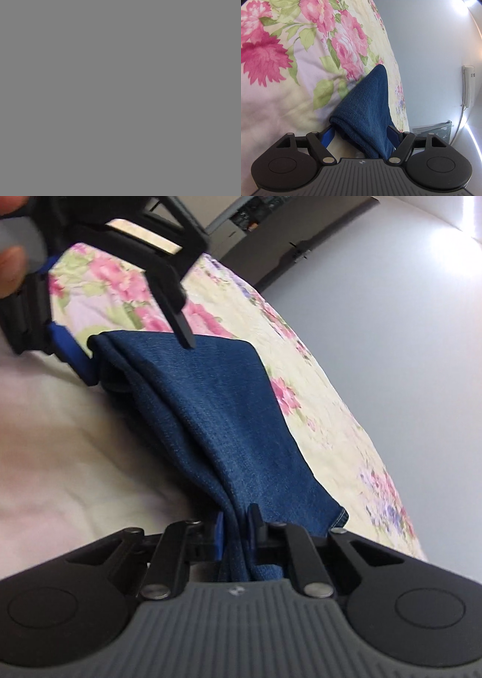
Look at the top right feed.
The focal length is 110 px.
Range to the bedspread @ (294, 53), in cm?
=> about 10.9 cm
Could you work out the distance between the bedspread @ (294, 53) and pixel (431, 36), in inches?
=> about 84.6 in
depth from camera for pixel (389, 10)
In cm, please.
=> about 145.6 cm
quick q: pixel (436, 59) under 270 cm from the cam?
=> yes
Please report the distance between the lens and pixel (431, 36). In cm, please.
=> about 144.4 cm
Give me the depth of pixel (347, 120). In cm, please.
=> about 13.9 cm
